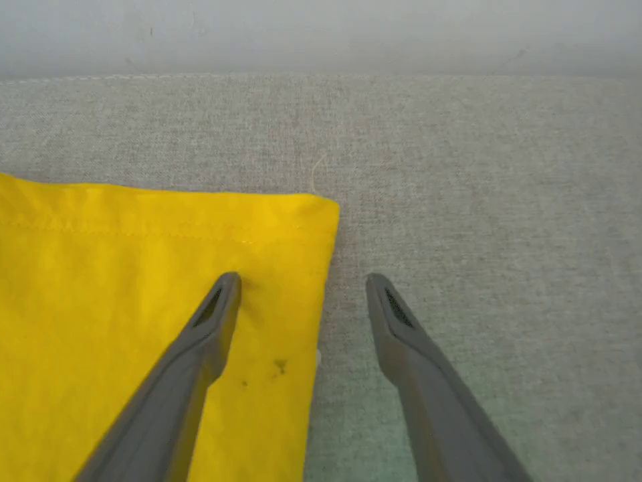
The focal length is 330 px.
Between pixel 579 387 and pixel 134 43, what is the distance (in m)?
0.291

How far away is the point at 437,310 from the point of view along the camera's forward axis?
12.1cm

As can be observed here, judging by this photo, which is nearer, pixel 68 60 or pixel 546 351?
pixel 546 351

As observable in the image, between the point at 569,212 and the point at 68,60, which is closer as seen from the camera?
the point at 569,212

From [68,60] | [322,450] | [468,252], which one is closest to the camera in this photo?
[322,450]

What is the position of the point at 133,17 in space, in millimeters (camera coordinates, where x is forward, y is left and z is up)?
(189, 113, 135)

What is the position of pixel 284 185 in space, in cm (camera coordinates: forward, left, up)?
(14.2, 1.6, 2.4)

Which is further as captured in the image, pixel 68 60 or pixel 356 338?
pixel 68 60

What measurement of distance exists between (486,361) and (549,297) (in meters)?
0.036

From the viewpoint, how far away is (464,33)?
0.693 feet

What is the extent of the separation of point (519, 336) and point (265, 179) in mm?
114

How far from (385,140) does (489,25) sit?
0.418 ft

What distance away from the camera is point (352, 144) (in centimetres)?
15.1

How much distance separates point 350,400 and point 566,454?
73mm

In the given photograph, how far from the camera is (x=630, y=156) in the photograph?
0.154m

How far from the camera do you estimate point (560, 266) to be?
130mm

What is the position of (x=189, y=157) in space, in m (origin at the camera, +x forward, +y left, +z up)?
(0.144, 0.059, 0.037)

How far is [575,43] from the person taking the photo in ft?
0.725

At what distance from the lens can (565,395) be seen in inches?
4.51

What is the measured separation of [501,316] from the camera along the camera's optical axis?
122 millimetres

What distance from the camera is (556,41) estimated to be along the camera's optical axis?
0.219 m

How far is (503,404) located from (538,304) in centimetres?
3.8

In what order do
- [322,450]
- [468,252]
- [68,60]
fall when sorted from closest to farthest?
[322,450] → [468,252] → [68,60]
